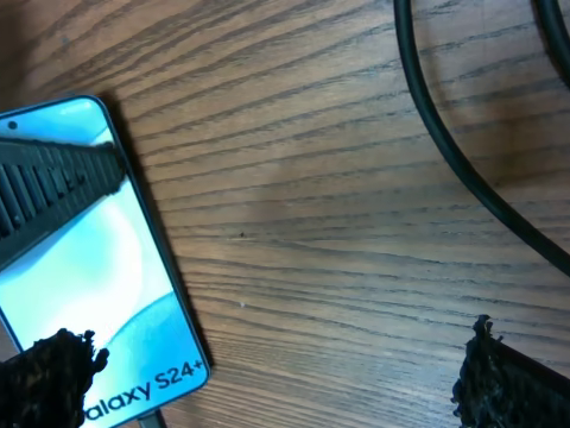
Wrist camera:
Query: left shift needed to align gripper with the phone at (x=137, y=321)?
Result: Yep.
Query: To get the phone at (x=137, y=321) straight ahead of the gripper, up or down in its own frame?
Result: Down.
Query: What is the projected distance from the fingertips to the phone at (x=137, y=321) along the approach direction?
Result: About 8.3 cm.
